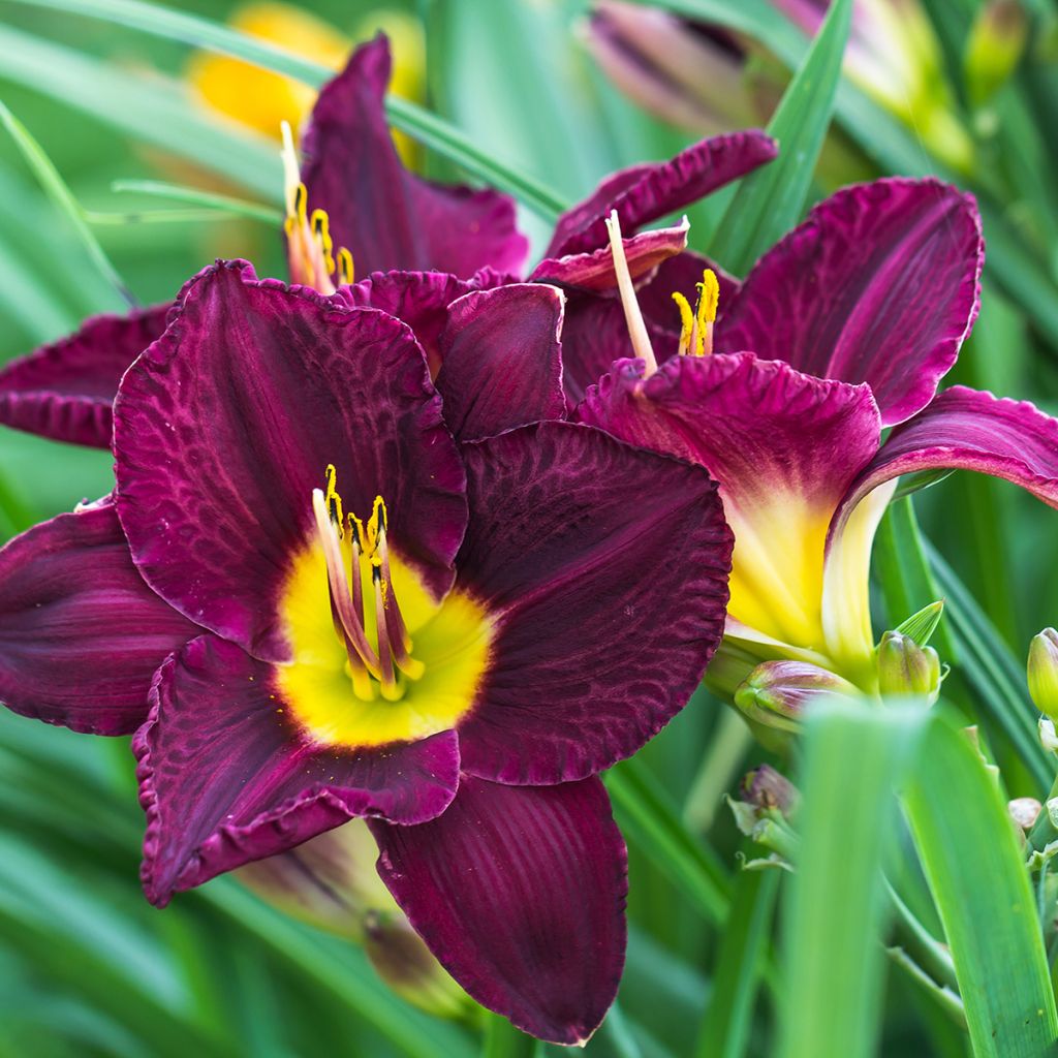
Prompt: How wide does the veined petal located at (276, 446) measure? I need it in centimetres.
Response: About 5.5 centimetres.

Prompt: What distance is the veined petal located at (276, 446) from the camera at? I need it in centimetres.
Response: About 31.9 centimetres.

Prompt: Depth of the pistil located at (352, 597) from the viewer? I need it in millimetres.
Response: About 333 millimetres.

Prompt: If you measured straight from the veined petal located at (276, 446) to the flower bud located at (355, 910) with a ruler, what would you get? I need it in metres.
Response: About 0.086 metres.

